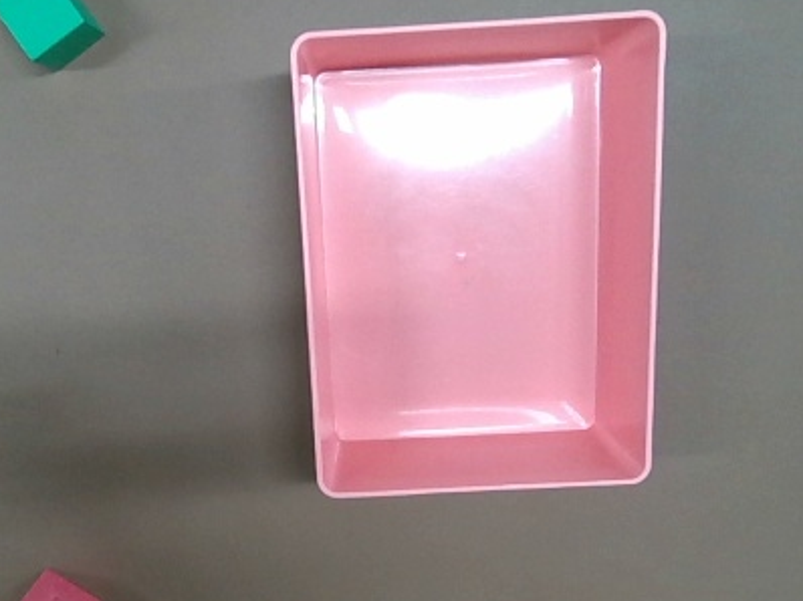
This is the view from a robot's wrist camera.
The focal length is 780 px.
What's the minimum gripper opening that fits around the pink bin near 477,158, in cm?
Approx. 25.5 cm
